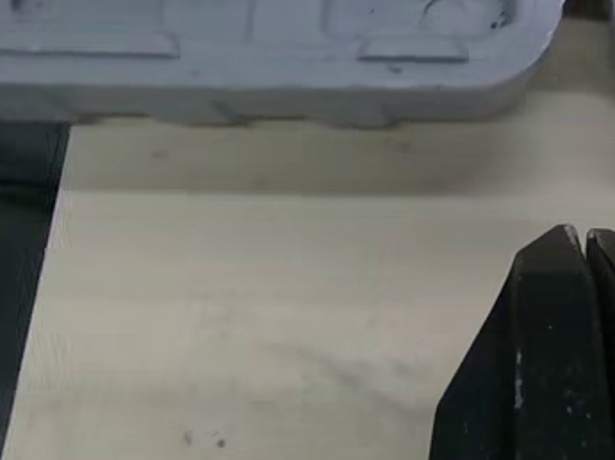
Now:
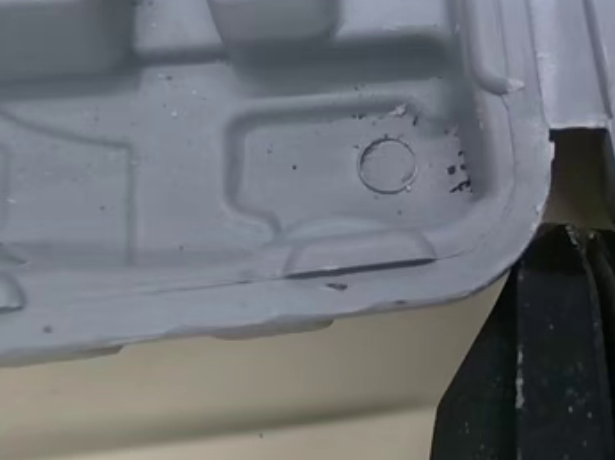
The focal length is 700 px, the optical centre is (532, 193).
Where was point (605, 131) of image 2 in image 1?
out of view
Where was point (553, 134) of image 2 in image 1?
out of view
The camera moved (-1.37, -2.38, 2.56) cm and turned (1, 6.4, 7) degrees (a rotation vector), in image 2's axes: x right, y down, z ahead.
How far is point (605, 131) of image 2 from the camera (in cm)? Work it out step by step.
Same point in image 1: out of view, so can't triangulate
Depth ≈ 8.6 cm
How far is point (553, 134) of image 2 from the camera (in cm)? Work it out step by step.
Same point in image 1: out of view, so can't triangulate
Depth ≈ 8.6 cm
